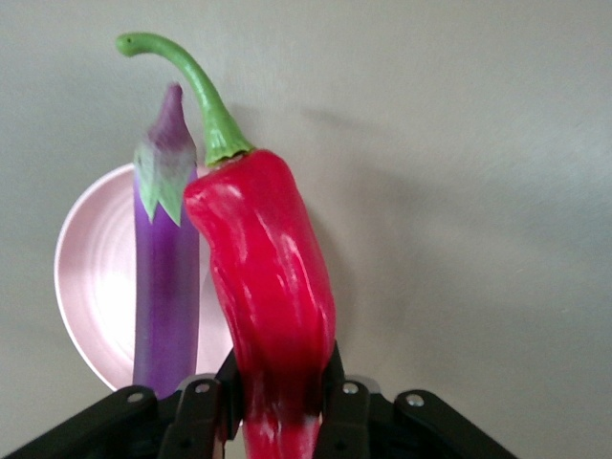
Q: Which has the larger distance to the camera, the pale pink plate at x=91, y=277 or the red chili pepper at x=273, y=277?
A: the pale pink plate
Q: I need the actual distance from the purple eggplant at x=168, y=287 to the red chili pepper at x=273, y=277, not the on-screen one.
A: 12.5 centimeters
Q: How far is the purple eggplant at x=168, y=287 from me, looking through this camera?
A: 21.8 centimeters
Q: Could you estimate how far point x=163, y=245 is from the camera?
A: 20.8 centimeters
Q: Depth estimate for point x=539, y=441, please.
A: 26.8 centimeters
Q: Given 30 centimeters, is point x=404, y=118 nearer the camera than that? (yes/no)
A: yes
